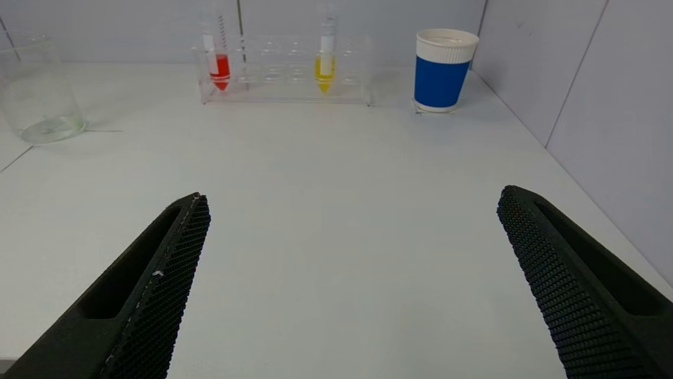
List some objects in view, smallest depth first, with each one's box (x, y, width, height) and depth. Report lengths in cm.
1. blue paper cup: [414, 29, 65, 84], 46.5 cm
2. tube with red liquid: [203, 9, 28, 82], 49.0 cm
3. tube with yellow liquid: [315, 4, 23, 90], 50.6 cm
4. clear test tube rack: [193, 34, 180, 72], 60.5 cm

